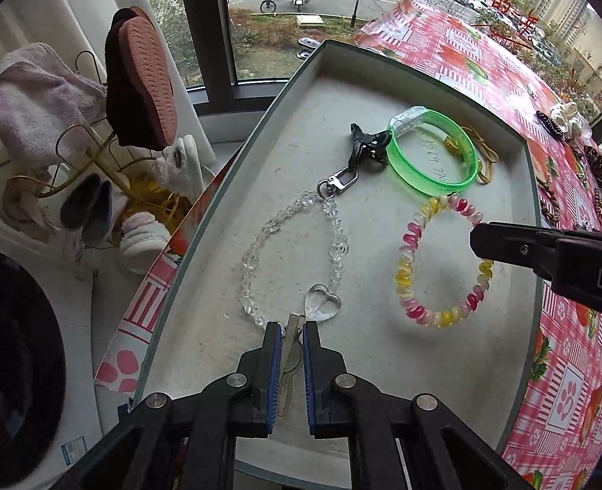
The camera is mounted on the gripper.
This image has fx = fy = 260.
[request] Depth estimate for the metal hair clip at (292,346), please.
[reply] 12.9 cm
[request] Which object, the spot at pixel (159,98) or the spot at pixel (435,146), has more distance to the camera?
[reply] the spot at pixel (159,98)
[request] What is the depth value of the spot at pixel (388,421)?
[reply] 5.8 cm
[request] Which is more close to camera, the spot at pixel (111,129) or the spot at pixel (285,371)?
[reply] the spot at pixel (285,371)
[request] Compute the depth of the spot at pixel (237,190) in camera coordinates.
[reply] 13.9 cm
